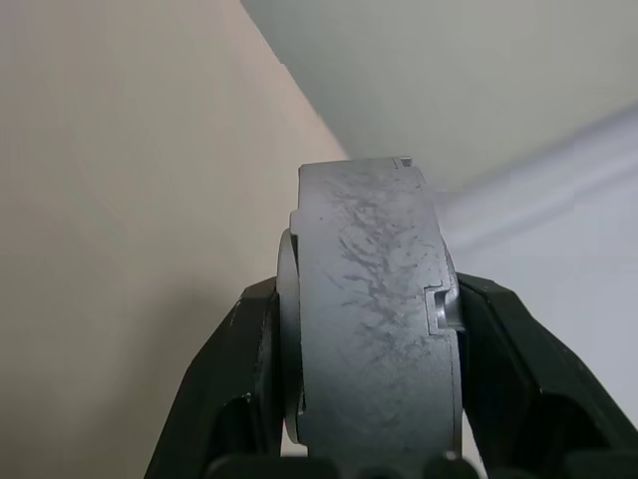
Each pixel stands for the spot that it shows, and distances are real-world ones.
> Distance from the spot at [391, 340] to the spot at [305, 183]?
It comes to 4.2 cm.
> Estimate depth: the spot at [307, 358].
Around 7.1 cm.
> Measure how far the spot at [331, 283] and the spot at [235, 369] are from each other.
It comes to 2.3 cm.
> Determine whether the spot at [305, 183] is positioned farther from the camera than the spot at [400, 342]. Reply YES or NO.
YES.
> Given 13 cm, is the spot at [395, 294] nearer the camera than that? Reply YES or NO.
YES.
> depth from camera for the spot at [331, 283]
The spot at [331, 283] sits about 7.6 cm away.
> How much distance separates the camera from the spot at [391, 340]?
It's about 7.2 cm away.
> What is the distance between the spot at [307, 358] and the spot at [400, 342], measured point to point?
Roughly 1.7 cm.
